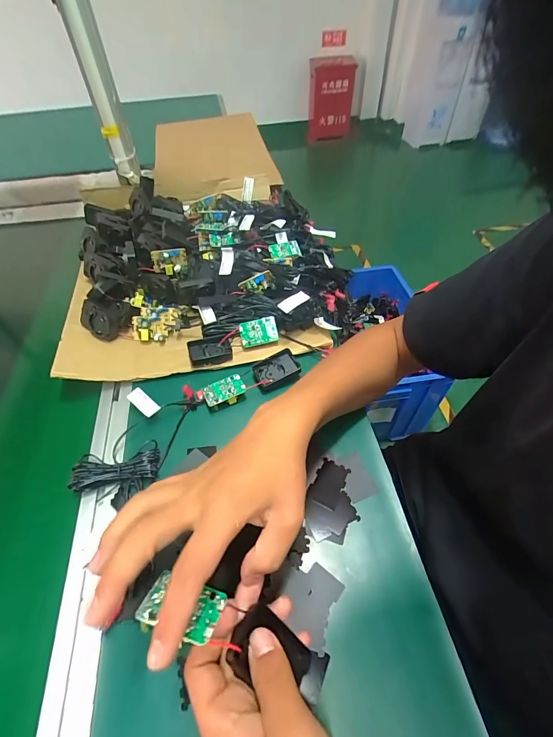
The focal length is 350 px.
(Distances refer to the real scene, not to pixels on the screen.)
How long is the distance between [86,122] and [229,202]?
40.8cm

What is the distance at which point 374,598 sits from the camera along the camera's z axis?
0.323 metres

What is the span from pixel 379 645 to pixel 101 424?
39.6cm

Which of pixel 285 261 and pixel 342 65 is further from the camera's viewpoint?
pixel 342 65

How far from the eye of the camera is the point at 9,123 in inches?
32.30

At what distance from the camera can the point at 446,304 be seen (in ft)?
1.176

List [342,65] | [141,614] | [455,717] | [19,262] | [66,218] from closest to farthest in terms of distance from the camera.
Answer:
1. [141,614]
2. [455,717]
3. [66,218]
4. [19,262]
5. [342,65]

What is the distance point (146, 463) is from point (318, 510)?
192 millimetres

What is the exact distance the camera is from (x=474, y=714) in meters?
0.286

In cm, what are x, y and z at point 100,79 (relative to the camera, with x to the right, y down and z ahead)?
(-27.1, -44.5, 54.1)

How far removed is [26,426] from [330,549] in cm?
108.2

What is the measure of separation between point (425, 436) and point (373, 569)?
0.846 ft

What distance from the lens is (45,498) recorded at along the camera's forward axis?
111.2 centimetres

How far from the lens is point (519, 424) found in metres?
0.287

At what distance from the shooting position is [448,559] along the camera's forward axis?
0.384m

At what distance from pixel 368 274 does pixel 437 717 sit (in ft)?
3.943

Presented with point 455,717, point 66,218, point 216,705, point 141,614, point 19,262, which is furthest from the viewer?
point 19,262

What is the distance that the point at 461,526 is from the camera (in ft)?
1.237

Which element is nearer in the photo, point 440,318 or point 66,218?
point 440,318

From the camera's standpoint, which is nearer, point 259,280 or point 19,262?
point 259,280

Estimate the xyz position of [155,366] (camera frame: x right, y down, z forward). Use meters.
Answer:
(-0.170, -0.002, 0.493)

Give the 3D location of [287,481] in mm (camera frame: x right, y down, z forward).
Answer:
(8, 89, 277)

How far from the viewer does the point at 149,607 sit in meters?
0.234
